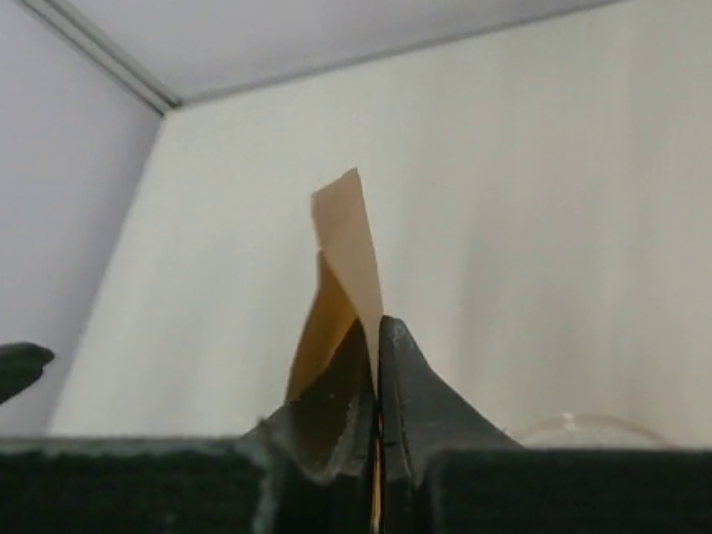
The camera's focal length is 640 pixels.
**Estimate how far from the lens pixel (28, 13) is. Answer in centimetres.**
77.4cm

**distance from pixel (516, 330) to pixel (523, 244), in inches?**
3.0in

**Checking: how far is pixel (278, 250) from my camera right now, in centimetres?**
66.8cm

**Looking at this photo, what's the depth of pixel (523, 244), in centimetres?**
52.1cm

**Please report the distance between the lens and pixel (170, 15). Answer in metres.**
0.762m

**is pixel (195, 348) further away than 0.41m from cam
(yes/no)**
Yes

